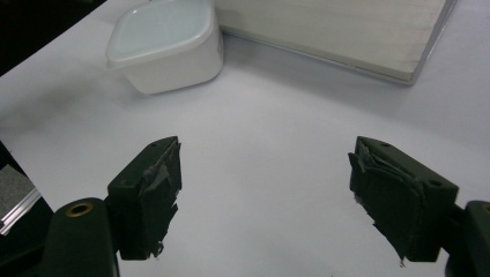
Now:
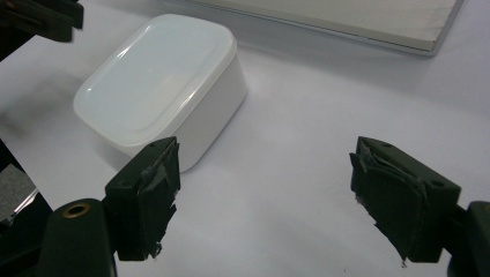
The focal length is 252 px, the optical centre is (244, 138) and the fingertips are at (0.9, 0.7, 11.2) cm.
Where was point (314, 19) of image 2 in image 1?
[308, 47]
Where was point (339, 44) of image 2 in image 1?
[329, 71]
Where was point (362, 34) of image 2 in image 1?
[350, 63]
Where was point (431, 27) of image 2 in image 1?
[409, 60]
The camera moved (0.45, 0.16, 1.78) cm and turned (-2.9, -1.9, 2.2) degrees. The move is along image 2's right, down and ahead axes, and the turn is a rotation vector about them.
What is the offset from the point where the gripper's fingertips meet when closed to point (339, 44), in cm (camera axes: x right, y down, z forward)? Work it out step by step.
Same point in image 1: (329, 71)
Lens distortion: small
With the camera's turn undone = (329, 71) rotated by (2.9, 1.9, -2.2) degrees = (337, 53)
Disparity in y = 53 − 44 = 9 px, too small to triangulate
Estimated depth ≈ 24.4 cm
Right of the camera = (x − centre x) × depth ÷ focal length = (339 − 244) × 24.4 ÷ 252 = 9.2 cm
Down from the camera = (y − centre y) × depth ÷ focal length = (44 − 138) × 24.4 ÷ 252 = -9.1 cm
Offset = (right, down, depth) − fingertips = (9.2, -9.1, 24.4) − (0.9, 0.7, 11.2) = (8.3, -9.8, 13.2) cm
If I closed now, would that point be between the fingertips? no
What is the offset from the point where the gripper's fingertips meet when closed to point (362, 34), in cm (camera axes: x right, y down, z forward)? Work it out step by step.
Same point in image 1: (350, 63)
Lens distortion: small
With the camera's turn undone = (350, 63) rotated by (2.9, 1.9, -2.2) degrees = (359, 43)
Disparity in y = 43 − 34 = 9 px, too small to triangulate
Estimated depth ≈ 23.1 cm
Right of the camera ≈ 10.9 cm
Down from the camera ≈ -9.7 cm
Offset = (right, down, depth) − fingertips = (10.9, -9.7, 23.1) − (0.9, 0.7, 11.2) = (10.0, -10.4, 11.9) cm
If I closed now, would that point be between the fingertips? no
